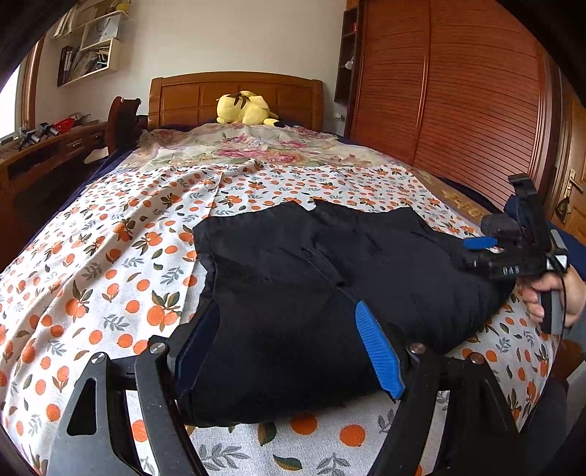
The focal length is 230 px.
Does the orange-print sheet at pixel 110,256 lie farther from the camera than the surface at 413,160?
no
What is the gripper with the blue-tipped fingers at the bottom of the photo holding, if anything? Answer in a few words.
Nothing visible between its fingers.
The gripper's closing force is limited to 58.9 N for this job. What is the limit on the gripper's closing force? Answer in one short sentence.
The closing force is limited to 58.9 N.
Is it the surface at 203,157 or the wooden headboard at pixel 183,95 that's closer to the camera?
the surface at 203,157
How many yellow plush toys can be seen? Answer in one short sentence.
There is one yellow plush toy.
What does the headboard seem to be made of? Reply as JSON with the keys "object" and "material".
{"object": "headboard", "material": "wood"}
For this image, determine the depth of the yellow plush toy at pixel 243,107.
129.5cm
